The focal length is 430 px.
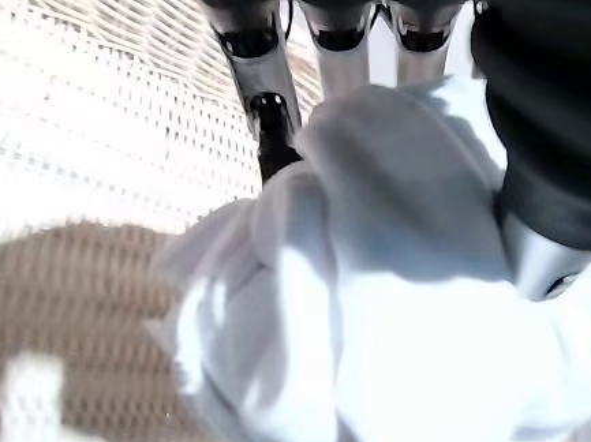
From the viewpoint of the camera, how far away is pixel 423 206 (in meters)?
0.09

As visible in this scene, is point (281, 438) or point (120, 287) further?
point (120, 287)

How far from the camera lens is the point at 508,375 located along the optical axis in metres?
0.09

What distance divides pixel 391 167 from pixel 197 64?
0.21 metres

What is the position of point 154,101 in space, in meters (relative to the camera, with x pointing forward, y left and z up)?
(0.275, 0.081, 0.070)

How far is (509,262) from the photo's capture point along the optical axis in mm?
83

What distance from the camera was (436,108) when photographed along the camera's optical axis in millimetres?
96

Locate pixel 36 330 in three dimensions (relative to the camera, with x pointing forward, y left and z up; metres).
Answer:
(0.216, 0.118, -0.052)

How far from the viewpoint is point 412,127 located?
0.09 metres

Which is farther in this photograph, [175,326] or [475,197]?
[175,326]

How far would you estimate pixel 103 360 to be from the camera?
226 mm

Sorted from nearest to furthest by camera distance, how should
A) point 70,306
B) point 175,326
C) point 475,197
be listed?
point 475,197 → point 175,326 → point 70,306

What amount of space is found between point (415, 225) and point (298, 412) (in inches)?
1.81

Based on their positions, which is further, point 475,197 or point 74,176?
point 74,176

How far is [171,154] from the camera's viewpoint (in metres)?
0.27

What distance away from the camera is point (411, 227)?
0.09 metres

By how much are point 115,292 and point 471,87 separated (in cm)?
20.3

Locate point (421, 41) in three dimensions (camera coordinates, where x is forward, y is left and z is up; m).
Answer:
(0.118, -0.035, 0.049)

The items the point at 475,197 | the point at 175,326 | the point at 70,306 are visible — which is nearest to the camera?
the point at 475,197

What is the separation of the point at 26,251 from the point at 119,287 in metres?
0.04

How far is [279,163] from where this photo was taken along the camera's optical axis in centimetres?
13.4

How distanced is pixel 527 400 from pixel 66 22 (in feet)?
0.92
